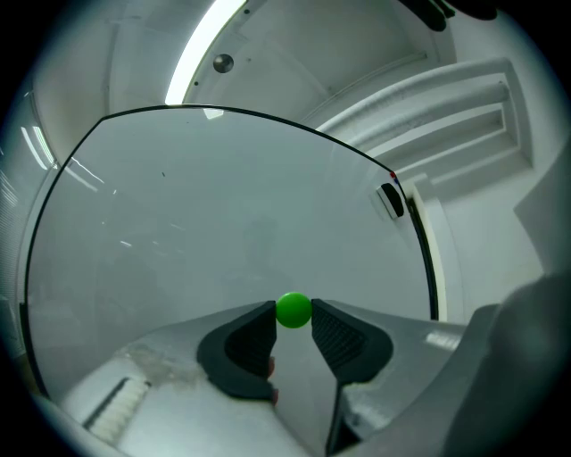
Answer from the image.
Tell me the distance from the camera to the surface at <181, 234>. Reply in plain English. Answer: Close to 156 mm.
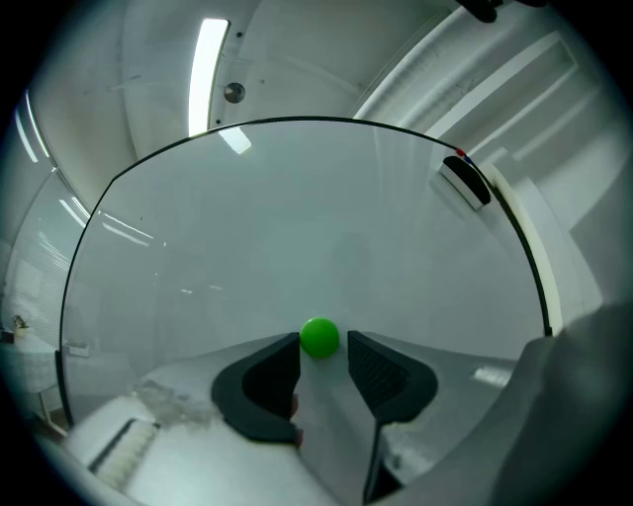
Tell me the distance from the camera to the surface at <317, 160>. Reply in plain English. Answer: Close to 199 mm.
